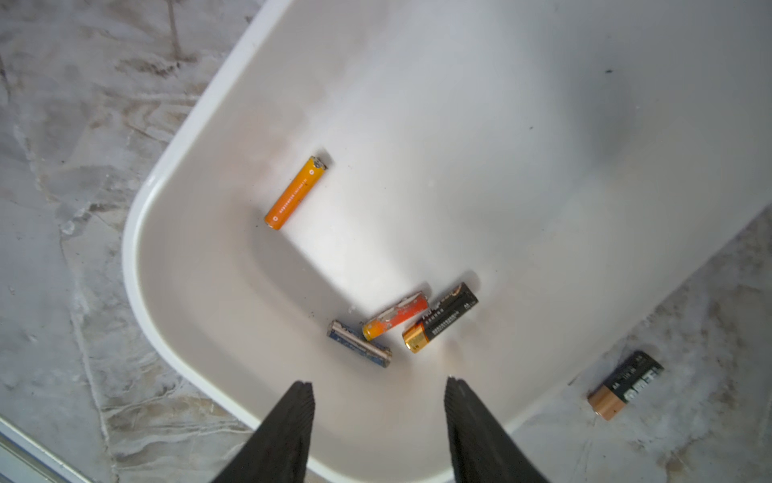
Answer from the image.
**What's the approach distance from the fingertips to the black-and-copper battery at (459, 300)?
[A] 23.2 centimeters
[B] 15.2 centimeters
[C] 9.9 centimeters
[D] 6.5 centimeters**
D

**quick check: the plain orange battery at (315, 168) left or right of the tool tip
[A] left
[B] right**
A

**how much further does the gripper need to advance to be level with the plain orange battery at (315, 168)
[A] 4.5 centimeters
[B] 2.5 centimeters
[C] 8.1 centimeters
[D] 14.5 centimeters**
C

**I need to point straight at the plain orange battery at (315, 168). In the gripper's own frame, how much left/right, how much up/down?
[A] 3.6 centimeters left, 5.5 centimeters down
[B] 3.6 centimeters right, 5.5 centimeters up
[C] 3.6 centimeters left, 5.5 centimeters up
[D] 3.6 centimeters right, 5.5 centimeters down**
C

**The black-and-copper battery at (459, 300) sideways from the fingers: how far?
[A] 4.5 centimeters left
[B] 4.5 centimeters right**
B

